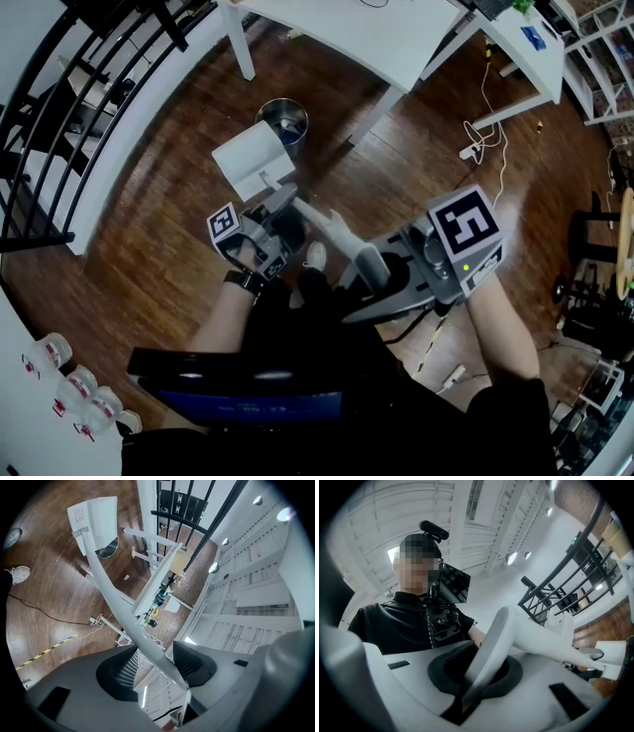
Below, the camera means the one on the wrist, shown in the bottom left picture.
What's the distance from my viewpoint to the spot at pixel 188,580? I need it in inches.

139.6

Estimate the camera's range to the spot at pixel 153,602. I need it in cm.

116.9

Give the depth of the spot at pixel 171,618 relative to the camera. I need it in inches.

138.7

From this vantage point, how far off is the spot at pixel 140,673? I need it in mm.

3401

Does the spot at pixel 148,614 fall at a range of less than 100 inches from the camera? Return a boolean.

True

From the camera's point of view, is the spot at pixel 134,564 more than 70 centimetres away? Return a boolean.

True

